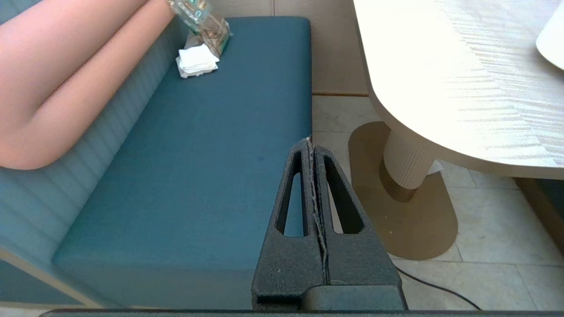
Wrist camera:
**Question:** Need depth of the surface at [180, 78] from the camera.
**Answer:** about 100.9 centimeters

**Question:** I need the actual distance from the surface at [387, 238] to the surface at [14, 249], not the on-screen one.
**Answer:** about 106.2 centimeters

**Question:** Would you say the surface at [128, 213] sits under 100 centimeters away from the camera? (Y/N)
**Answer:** Y

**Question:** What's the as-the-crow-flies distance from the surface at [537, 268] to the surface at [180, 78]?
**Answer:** about 144.5 centimeters

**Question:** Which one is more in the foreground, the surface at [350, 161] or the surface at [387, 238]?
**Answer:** the surface at [387, 238]

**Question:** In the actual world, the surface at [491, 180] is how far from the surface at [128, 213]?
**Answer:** about 142.6 centimeters

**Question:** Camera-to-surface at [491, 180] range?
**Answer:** about 127.6 centimeters

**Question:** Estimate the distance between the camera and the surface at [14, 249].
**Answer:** about 53.4 centimeters

